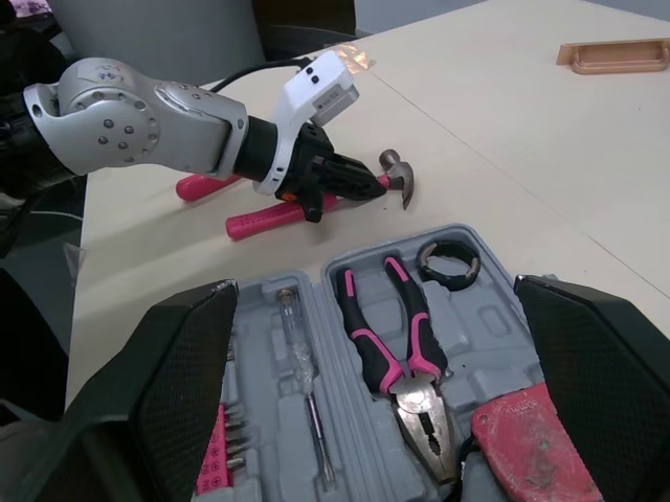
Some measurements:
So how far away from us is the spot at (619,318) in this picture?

around 69 millimeters

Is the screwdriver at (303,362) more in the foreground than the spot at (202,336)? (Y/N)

N

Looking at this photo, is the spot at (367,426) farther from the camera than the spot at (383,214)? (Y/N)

N

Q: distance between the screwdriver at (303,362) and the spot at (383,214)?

around 158 millimeters

